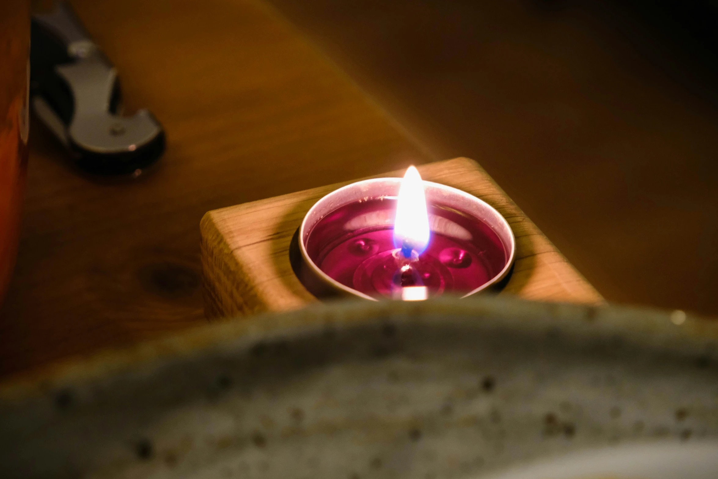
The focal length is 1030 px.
**Tell me the distance from the camera to the lit tea light candle. Answer in inches. Return JSON.**
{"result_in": 7.3}

**The metal candle cup rim or the spot at pixel (37, 155), farther from camera? Return JSON.**
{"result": "spot at pixel (37, 155)"}

**Check which of the spot at pixel (294, 406) and the spot at pixel (375, 266) is farther from the camera. Return JSON.**
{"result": "spot at pixel (375, 266)"}

**What is the depth value of the wooden candle holder? Answer in inches. Return JSON.**
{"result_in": 7.5}

**the depth at the spot at pixel (413, 223)? Answer in inches. Return JSON.**
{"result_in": 7.2}

